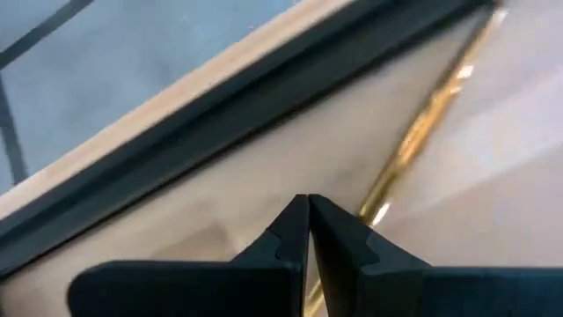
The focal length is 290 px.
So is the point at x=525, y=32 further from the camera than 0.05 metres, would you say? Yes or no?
Yes
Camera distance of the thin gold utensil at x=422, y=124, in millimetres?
About 97 millimetres from the camera.
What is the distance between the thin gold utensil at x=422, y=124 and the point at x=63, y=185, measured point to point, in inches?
I get 5.3 inches.
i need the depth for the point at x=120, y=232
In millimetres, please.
About 120 millimetres.
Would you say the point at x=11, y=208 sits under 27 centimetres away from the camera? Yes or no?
Yes
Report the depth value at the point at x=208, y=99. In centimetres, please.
That's 9.9 centimetres.
